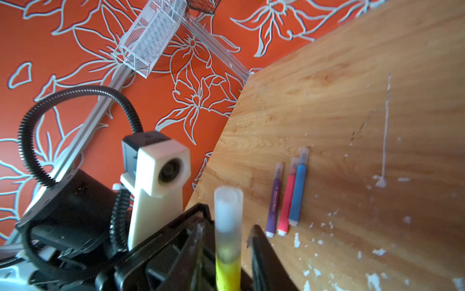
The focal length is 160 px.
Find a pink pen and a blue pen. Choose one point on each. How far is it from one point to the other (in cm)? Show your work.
Pink pen: pixel (283, 226), depth ≈ 27.4 cm
Blue pen: pixel (294, 215), depth ≈ 27.0 cm
Difference across the image ≈ 2.6 cm
Depth difference = 27.4 − 27.0 = 0.4 cm
Distance = √(difference across the image² + depth difference²) = √(2.6² + 0.4²) = 2.6 cm
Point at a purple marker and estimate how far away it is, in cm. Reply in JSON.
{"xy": [278, 174], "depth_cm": 34.2}
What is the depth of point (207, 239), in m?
0.136
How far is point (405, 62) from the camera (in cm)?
25.3
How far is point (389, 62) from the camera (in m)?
0.273
